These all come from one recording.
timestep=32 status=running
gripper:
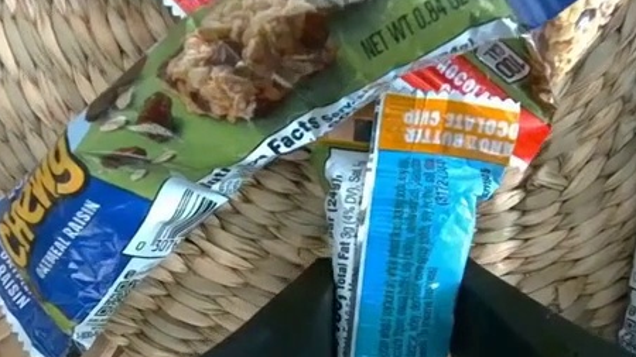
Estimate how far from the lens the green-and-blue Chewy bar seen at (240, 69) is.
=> 8.0 cm.
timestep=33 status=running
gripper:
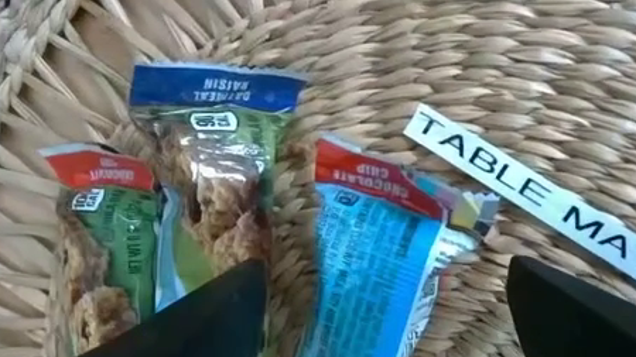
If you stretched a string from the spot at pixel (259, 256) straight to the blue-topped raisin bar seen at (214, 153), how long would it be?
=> 2.8 cm.
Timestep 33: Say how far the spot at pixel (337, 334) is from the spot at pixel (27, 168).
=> 12.3 cm.
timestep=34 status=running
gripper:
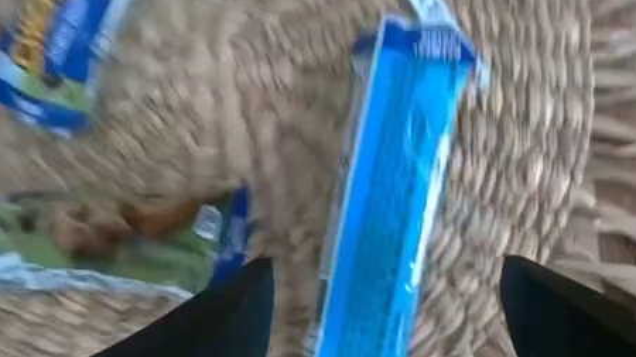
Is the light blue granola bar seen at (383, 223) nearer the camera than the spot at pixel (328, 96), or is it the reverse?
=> The light blue granola bar seen at (383, 223).
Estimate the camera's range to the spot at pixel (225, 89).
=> 16.5 cm.
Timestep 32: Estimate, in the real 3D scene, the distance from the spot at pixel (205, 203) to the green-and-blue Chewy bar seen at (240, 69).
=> 3.0 cm.
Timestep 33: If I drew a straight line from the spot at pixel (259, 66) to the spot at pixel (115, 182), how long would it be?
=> 5.1 cm.
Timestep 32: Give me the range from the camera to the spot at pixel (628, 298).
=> 9.7 cm.
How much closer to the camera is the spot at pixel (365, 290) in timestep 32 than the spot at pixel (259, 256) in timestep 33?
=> 3.2 cm.
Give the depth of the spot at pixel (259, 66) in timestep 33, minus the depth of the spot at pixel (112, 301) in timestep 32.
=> 3.5 cm.
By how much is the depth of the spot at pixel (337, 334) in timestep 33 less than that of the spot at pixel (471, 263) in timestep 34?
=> 4.1 cm.
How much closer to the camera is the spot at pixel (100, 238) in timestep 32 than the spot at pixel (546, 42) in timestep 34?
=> 5.7 cm.
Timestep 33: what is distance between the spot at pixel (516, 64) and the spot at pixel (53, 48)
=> 14.2 cm.
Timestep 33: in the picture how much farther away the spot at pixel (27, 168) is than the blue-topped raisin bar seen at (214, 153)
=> 4.9 cm.
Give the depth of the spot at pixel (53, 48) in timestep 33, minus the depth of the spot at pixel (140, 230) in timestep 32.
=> 6.3 cm.
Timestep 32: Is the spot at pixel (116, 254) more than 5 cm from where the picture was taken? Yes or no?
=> Yes.
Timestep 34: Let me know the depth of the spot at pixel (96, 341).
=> 16.6 cm.
